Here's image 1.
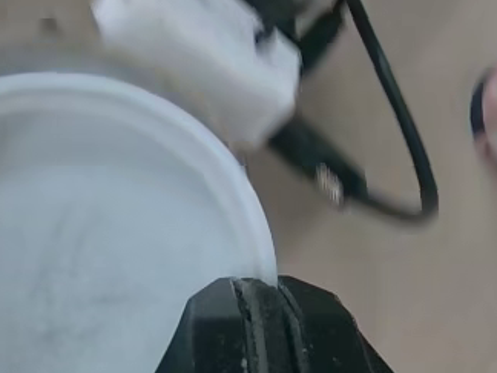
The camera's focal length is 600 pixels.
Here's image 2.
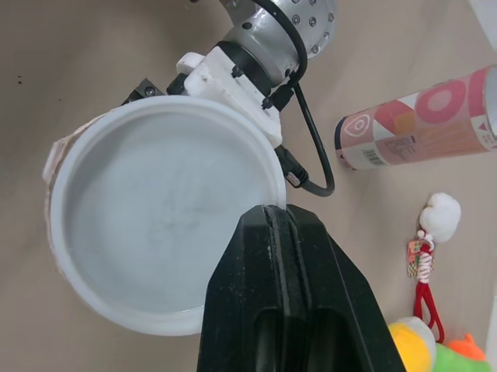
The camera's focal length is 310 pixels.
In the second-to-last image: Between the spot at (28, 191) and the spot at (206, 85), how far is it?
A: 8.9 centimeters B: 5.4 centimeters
B
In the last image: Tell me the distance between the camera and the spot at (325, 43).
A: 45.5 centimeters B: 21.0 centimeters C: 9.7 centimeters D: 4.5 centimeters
B
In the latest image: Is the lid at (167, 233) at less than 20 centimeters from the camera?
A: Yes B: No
A
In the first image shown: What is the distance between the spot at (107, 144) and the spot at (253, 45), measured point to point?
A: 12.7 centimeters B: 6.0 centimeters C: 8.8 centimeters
B
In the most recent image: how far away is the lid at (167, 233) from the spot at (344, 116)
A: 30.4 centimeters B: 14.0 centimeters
A
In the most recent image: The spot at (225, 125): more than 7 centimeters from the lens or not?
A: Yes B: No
A
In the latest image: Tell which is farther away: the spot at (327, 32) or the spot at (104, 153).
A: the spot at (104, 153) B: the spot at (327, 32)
B
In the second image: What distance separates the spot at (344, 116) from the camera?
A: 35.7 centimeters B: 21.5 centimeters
A
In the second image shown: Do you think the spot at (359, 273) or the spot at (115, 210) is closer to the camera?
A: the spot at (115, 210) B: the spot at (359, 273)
B
